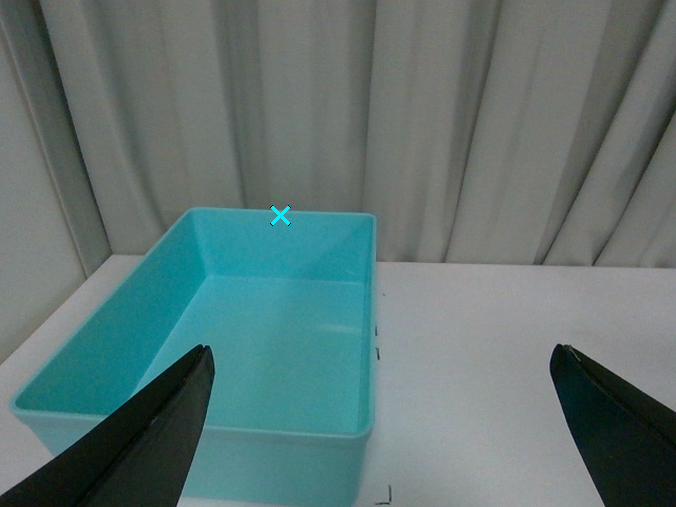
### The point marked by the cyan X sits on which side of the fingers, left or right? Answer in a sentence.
To center on the point marked by the cyan X, the arm must translate left.

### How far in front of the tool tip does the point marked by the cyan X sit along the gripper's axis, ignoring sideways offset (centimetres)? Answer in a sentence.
In the pointing direction, the distance still to close between the jaws and the point marked by the cyan X is 40.4 centimetres.

